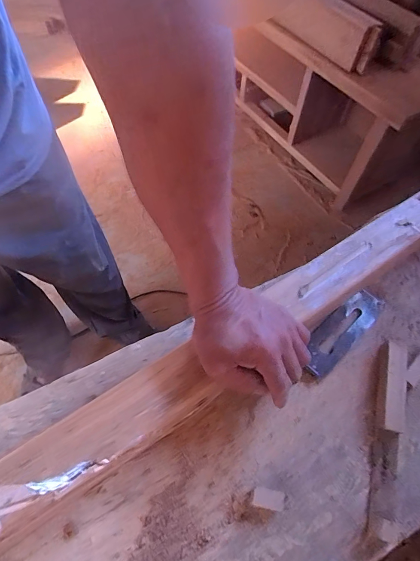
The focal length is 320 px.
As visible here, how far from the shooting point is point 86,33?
7.02 inches

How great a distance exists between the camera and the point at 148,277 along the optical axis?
1.281 meters

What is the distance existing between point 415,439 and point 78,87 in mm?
2175

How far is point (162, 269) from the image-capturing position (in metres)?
1.277

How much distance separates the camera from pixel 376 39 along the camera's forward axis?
1.178 metres

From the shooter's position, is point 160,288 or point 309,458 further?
point 160,288

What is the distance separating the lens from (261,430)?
1.153ft

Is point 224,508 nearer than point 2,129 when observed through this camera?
Yes

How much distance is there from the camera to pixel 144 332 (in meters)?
1.049

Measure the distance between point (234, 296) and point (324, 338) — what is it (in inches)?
6.07

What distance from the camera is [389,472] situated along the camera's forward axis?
1.081 ft

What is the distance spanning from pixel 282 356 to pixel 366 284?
229 mm

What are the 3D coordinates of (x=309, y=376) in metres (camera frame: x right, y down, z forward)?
(0.118, 0.114, 0.380)

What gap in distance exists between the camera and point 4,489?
0.243 meters

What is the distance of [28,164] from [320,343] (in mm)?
483

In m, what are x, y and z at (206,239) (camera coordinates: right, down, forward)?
(-0.003, -0.035, 0.272)

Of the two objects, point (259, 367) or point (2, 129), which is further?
point (2, 129)

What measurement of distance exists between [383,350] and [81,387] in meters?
0.363

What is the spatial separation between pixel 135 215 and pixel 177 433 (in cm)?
119.8

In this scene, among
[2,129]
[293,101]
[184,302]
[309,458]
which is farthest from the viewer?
[293,101]

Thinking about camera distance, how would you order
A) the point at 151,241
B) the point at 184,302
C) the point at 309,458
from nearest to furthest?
the point at 309,458 < the point at 184,302 < the point at 151,241

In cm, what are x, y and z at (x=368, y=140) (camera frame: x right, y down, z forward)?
(69.9, -62.0, 141.5)

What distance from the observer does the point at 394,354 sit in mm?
382
